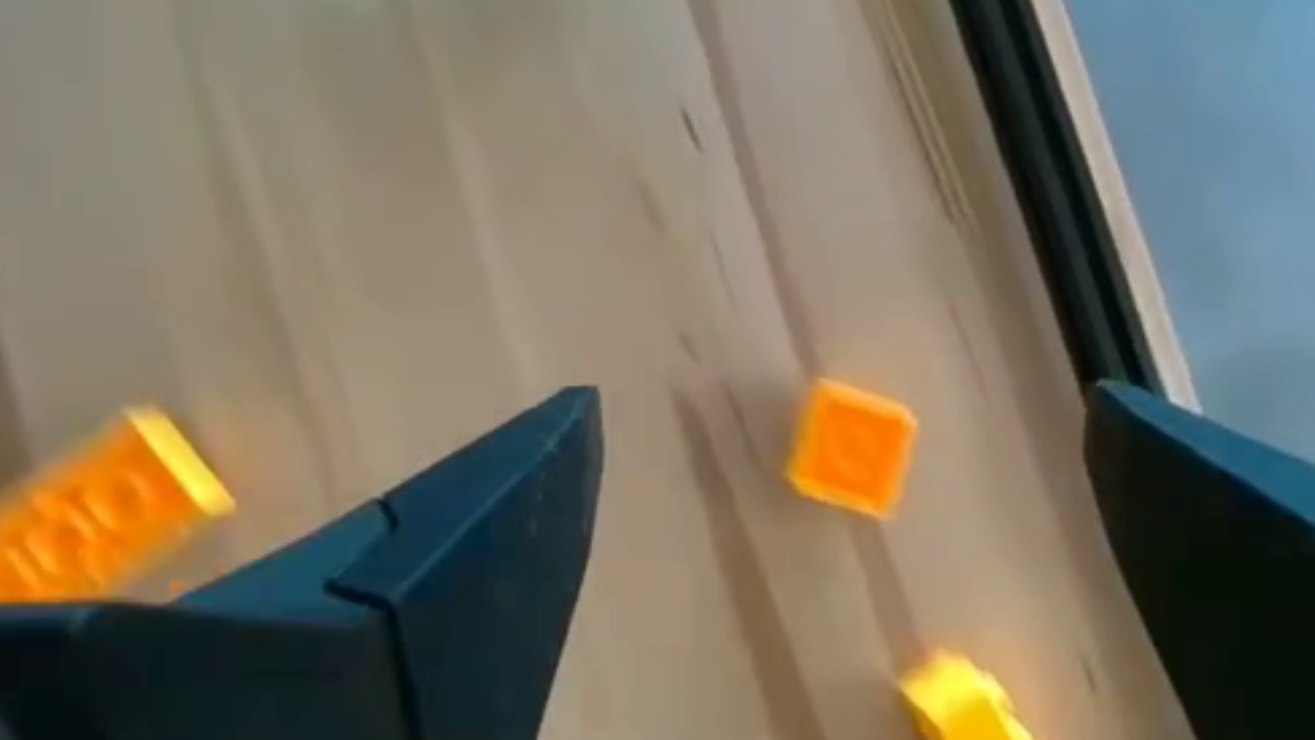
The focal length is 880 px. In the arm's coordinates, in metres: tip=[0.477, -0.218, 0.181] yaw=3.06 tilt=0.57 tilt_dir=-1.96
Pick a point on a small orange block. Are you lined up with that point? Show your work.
Small orange block: at (857, 428)
Spot straight below the gripper: (694, 427)
Offset right in the image ≈ 0.049 m
Offset up in the image ≈ 0.000 m
Image right, in the arm's axes = (cos(yaw), sin(yaw)) = (cos(3.06), sin(3.06)) = (-0.997, 0.082)
Image up, in the arm's axes = (-sin(yaw), cos(yaw)) = (-0.082, -0.997)
Move = offset right × image right + offset up × image up = 0.049 × (-0.997, 0.082) + 0.000 × (-0.082, -0.997) = (-0.049, 0.004) m
New position = tip + move = (0.477, -0.218) + (-0.049, 0.004) = (0.428, -0.214) m
Distance to move = √((-0.049)² + 0.004²) = 0.049 m
Lined up (within 0.02 m)? 0.049 ≥ 0.02, so no
